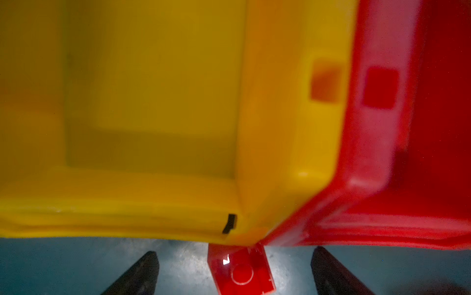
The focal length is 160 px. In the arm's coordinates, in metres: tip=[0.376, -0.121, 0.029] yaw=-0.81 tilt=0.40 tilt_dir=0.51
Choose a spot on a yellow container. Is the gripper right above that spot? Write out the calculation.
Yellow container: at (172, 108)
Spot straight below the gripper: (228, 231)
Gap right in the picture ~ -0.034 m
Gap up in the picture ~ 0.077 m
Picture right, in the arm's axes = (cos(yaw), sin(yaw)) = (cos(-0.81), sin(-0.81)) = (0.689, -0.724)
Picture up, in the arm's axes = (-sin(yaw), cos(yaw)) = (0.724, 0.689)
Move = gap right * picture right + gap up * picture up = -0.034 * (0.689, -0.724) + 0.077 * (0.724, 0.689) = (0.032, 0.078) m
Target = tip + move = (0.376, -0.121) + (0.032, 0.078) = (0.408, -0.043) m
Distance to move = sqrt(0.032**2 + 0.078**2) = 0.084 m
Lined up (within 0.02 m)? 0.084 >= 0.02, so no
